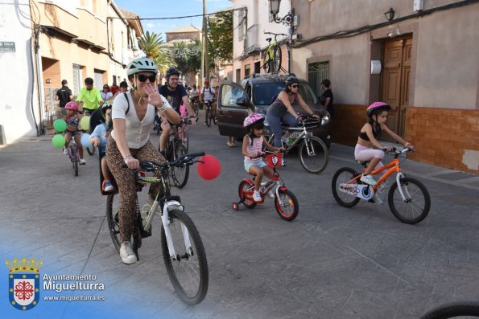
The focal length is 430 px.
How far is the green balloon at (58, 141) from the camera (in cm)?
767.6
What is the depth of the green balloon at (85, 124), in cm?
661.3
